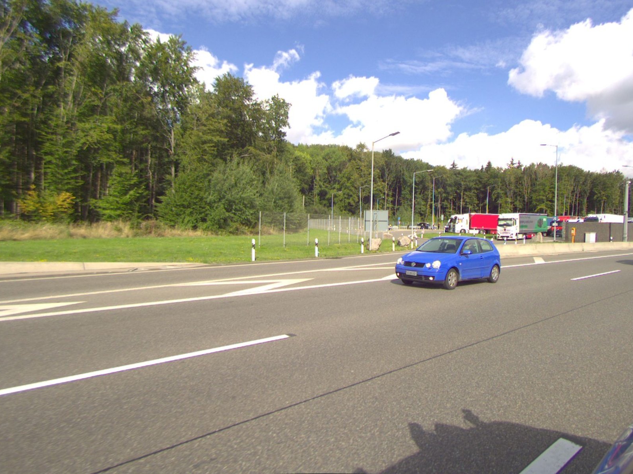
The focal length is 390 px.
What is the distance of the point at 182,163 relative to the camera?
149 ft

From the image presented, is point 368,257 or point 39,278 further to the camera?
point 368,257

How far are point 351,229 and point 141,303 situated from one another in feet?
97.4

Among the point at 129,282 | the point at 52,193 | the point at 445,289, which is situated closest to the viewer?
the point at 445,289

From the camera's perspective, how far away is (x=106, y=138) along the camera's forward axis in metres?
37.8

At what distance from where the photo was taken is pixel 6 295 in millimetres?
9128

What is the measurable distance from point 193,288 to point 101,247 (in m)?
13.3

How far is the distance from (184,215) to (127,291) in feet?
93.6

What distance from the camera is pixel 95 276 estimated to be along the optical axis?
1293 centimetres

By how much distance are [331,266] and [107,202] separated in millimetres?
34621

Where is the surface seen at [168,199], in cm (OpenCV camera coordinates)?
(-1393, -344, 3738)

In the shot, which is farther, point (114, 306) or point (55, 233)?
point (55, 233)

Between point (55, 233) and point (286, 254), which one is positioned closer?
point (286, 254)

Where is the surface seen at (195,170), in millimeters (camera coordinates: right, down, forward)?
(-12217, -6467, 39887)

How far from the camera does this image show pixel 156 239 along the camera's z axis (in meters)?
27.8

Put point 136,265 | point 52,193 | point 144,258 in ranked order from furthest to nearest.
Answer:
point 52,193
point 144,258
point 136,265

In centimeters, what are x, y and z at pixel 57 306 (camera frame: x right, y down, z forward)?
(-513, 132, 792)

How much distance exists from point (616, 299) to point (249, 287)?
8800mm

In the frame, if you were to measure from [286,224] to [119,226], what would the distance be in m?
22.4

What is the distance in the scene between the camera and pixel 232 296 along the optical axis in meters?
9.09

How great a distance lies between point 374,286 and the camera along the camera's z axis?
10.7 metres

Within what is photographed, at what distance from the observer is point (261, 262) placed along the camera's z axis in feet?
63.2

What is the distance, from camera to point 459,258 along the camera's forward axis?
10758 mm
